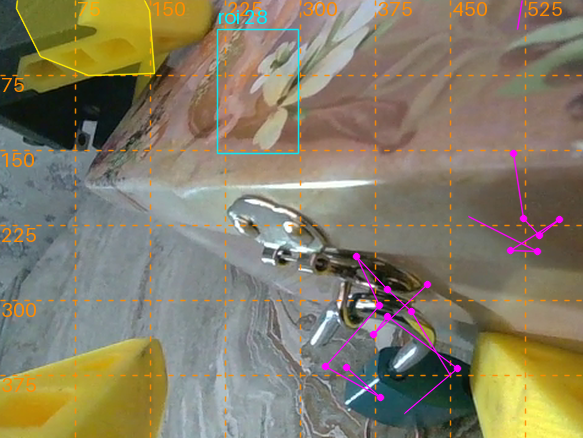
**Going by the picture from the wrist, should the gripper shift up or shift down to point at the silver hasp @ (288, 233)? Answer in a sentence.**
Judging by the wrist camera, the tool tip reaches alignment with the silver hasp @ (288, 233) by moving up.

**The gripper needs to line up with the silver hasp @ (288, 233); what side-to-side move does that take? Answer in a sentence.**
The lateral shift required before the jaws line up with the silver hasp @ (288, 233) is 0.5cm left.

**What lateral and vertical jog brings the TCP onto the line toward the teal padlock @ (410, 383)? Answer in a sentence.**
Centering the claw on the teal padlock @ (410, 383) means moving it 2.0cm right and 1.3cm down.

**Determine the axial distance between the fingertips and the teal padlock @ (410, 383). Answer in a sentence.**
The fingertips would draw even with the teal padlock @ (410, 383) after a forward move of 0.5cm.

